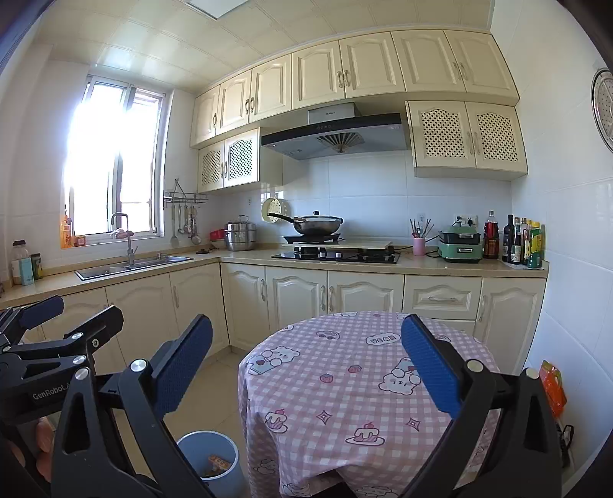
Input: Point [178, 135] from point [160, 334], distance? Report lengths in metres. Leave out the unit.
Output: 1.74
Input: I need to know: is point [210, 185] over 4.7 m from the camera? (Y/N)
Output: N
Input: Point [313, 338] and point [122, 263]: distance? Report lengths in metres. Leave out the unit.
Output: 1.54
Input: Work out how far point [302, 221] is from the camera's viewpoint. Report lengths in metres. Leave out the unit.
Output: 1.52
